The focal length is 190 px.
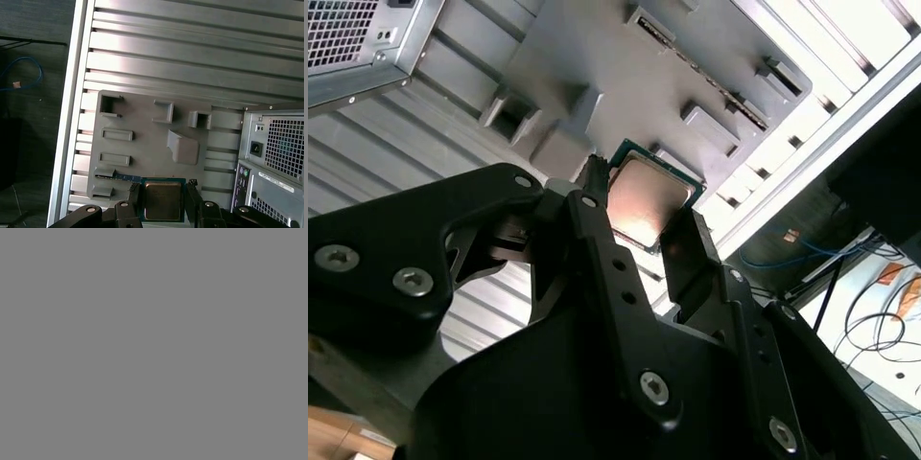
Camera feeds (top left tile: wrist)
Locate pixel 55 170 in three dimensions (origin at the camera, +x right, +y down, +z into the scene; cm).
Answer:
(-18.7, 10.5, 36.3)

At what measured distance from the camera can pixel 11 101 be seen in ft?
3.910

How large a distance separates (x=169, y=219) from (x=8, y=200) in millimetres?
1470

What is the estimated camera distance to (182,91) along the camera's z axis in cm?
36.8

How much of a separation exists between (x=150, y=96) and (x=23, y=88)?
3.874 ft

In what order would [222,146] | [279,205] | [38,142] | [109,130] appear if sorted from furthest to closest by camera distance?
1. [38,142]
2. [222,146]
3. [109,130]
4. [279,205]

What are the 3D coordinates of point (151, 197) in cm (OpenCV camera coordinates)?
(0.0, 6.6, 15.3)

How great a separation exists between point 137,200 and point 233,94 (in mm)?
316

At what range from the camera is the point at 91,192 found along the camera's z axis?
1.099 ft

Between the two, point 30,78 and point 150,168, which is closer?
point 150,168

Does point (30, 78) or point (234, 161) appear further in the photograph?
point (30, 78)

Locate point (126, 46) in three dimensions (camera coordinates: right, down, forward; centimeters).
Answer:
(-4.8, -13.6, 36.5)

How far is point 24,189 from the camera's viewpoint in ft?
3.906

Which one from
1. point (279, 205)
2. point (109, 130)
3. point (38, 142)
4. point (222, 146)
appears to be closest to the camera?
point (279, 205)

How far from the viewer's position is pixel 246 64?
368mm

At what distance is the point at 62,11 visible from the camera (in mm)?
1199

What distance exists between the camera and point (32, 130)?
3.903 ft

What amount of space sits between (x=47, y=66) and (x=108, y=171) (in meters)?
1.123

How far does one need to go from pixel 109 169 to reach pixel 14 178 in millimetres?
1176

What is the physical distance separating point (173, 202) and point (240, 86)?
29.7cm

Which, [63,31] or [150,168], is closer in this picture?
[150,168]

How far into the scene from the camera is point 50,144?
1.190 meters

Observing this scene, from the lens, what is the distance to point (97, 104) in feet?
1.163
